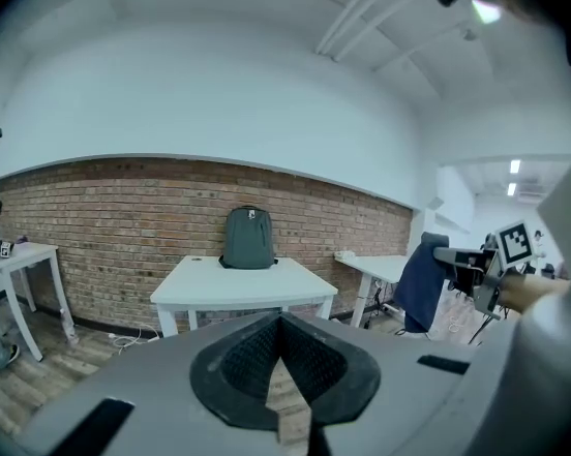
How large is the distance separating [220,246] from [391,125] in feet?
7.159

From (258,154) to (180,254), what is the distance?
34.57 inches

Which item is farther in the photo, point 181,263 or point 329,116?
point 329,116

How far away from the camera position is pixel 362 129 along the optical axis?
1279 mm

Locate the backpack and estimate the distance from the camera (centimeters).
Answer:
(248, 237), 89.1 centimeters

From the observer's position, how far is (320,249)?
4.470 ft

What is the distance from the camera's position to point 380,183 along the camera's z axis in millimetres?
1409

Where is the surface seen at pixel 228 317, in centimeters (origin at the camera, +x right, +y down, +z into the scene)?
(-46.9, 74.2, 111.0)

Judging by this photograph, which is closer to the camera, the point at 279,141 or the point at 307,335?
the point at 307,335

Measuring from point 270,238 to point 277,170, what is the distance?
19.34 inches

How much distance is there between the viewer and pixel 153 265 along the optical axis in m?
0.883

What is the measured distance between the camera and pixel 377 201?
5.210ft

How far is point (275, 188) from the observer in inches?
46.15

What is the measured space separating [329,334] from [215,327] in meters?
0.066

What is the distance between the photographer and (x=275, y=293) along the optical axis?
0.614 m

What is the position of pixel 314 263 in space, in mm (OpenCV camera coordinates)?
(265, 313, 1355)

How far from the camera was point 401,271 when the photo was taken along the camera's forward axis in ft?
3.528

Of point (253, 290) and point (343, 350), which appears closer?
point (343, 350)
